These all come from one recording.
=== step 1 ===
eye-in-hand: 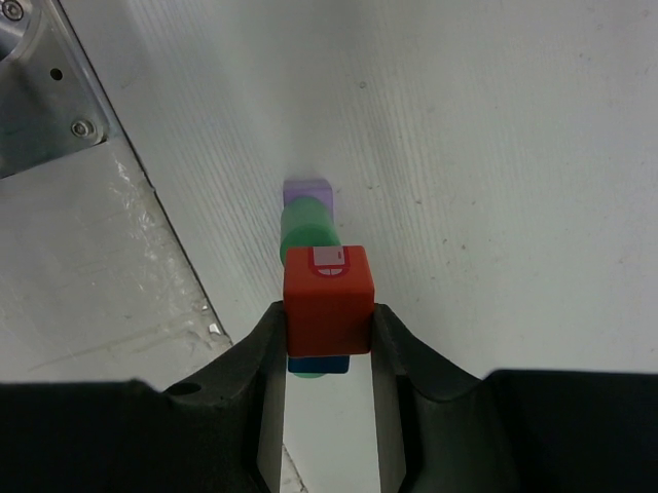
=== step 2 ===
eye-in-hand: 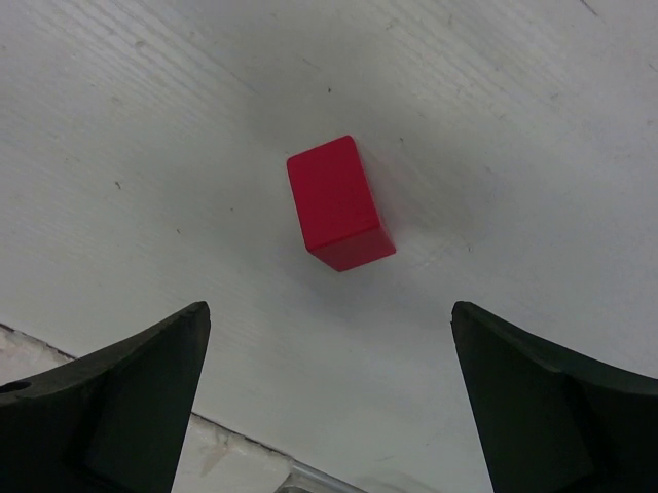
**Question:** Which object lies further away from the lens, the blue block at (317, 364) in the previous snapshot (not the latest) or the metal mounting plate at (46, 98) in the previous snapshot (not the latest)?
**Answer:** The farther one is the metal mounting plate.

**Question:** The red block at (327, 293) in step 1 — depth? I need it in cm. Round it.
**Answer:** It's roughly 13 cm from the lens.

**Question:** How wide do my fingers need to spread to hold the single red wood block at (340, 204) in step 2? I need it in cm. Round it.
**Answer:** 3 cm wide.

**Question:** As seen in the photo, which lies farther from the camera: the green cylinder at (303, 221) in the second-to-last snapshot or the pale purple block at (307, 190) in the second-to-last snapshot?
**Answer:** The pale purple block is deeper.

